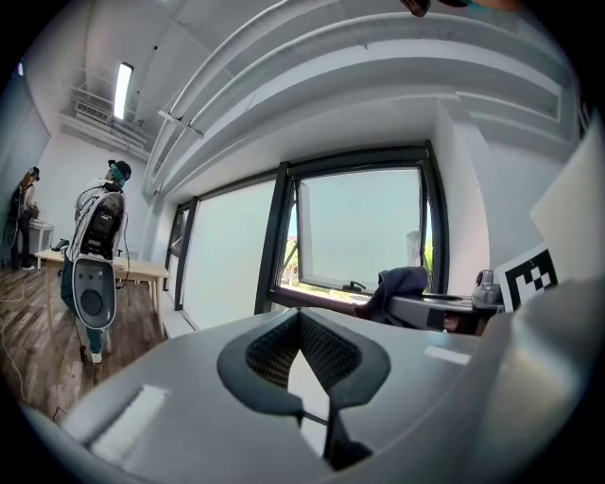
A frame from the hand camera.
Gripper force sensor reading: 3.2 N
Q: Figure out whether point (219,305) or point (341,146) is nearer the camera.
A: point (341,146)
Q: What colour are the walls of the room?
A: The walls are white.
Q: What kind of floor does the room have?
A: The room has a brown wood-look floor.
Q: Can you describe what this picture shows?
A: A wide-angle view from a gripper shows a white room with large dark-framed windows, a wooden table, and two people wearing caps and gear on their backs.
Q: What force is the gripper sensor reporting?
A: The gripper force sensor is reporting 3.2 N.
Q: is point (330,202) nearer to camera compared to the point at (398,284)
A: no
